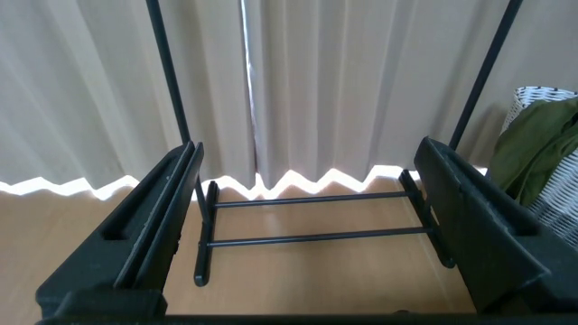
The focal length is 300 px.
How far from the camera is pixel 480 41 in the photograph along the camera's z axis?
0.832 meters

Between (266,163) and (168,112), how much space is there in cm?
36.5

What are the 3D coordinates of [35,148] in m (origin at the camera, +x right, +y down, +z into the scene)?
(-0.885, -0.048, 1.042)

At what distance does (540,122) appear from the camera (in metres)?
0.600

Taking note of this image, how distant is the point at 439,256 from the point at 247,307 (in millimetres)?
611

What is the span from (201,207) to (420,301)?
0.700m

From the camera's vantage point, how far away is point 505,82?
0.910m

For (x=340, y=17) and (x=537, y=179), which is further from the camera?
(x=340, y=17)

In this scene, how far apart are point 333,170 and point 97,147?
86.7 cm

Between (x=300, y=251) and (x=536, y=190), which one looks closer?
(x=536, y=190)

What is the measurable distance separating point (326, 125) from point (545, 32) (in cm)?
65.3

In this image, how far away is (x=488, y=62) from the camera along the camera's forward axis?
2.271 ft

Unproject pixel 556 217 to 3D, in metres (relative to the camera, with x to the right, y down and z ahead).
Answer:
(0.595, 0.121, 0.643)

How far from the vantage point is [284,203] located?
110.3cm

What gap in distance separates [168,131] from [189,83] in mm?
204

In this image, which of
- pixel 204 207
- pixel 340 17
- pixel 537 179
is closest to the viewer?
pixel 537 179

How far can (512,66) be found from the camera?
877mm

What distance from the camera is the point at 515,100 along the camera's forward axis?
0.754 meters

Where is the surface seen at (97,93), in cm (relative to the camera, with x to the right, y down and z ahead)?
(-58.5, -21.3, 91.4)

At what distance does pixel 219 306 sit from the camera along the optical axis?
82.7 centimetres

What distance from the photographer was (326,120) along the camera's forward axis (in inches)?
38.67

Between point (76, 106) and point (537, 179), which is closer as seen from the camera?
point (537, 179)

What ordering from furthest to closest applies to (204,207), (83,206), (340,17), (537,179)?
(83,206), (204,207), (340,17), (537,179)
